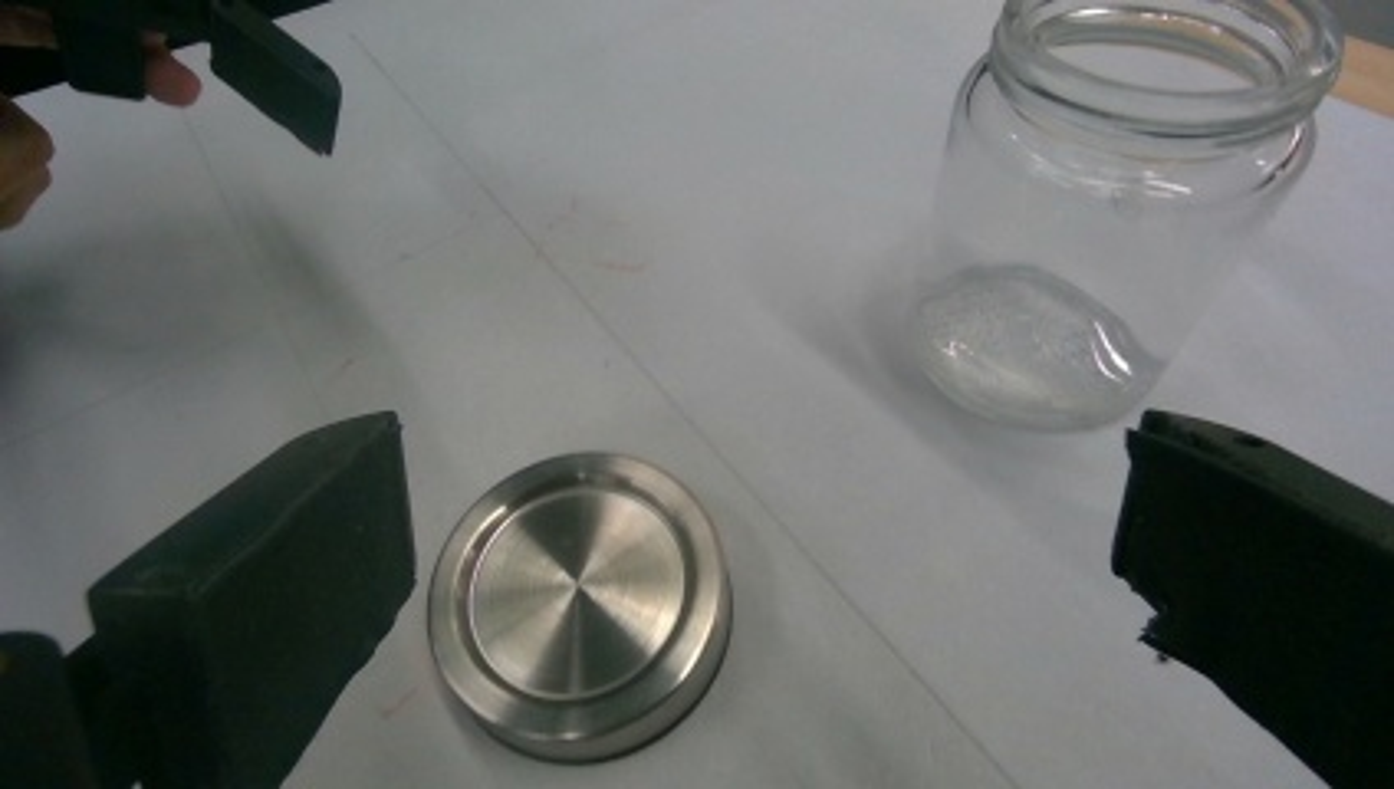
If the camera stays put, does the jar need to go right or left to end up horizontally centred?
Left.
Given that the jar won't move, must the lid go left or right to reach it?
Right.
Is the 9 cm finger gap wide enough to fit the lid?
Yes.
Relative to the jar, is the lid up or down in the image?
Down.
